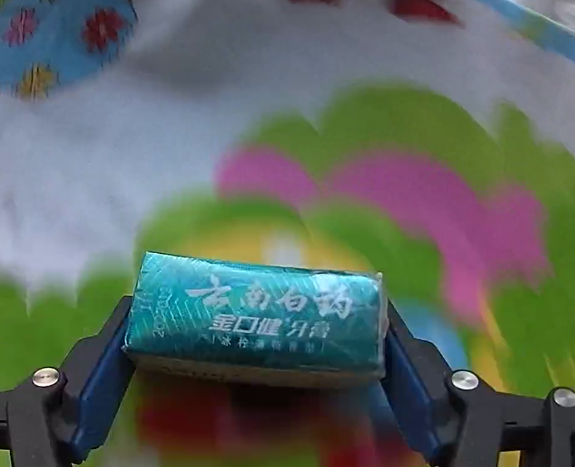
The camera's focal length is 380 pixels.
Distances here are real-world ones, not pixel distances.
Q: How far is the spot at [451, 180] to the spot at [281, 372]?
A: 11.1 cm
Q: which is nearer, the spot at [452, 328] or the spot at [72, 89]
A: the spot at [452, 328]
Q: Of the spot at [281, 372] and the spot at [451, 180], is the latter farther from the camera?
A: yes
Q: Depth ordering question: the spot at [399, 67] in front of the spot at [449, 294] relative to the camera?
A: no
Q: What's the depth of the spot at [213, 295] in this frame?
A: 9.8 cm
